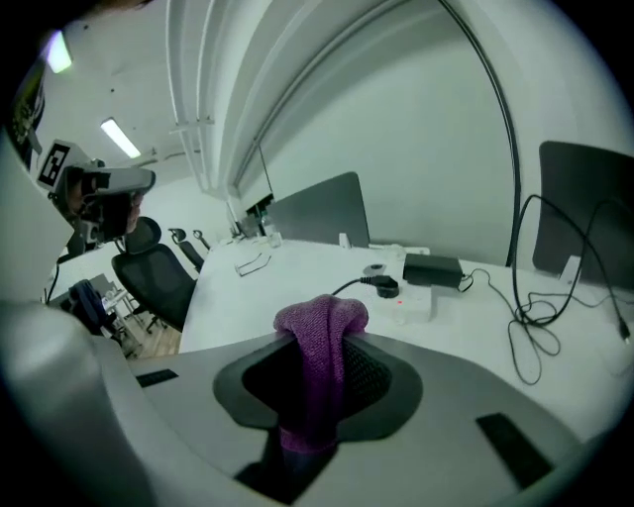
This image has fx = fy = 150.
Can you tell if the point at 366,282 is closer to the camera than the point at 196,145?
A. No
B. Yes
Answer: B. Yes
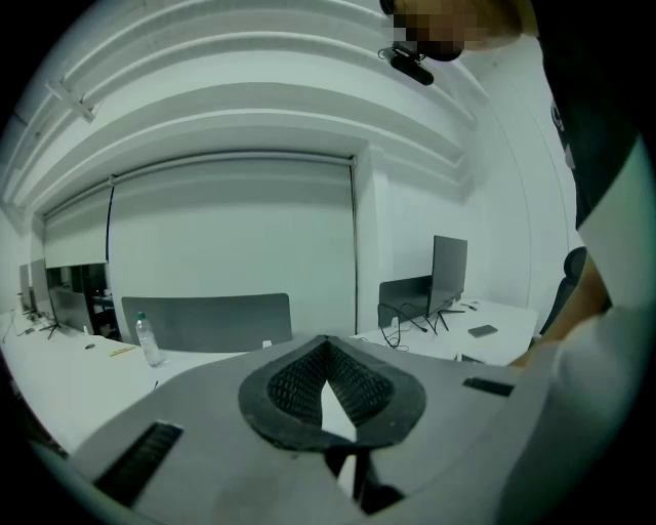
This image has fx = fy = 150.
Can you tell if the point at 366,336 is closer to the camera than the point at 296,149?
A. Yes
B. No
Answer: A. Yes
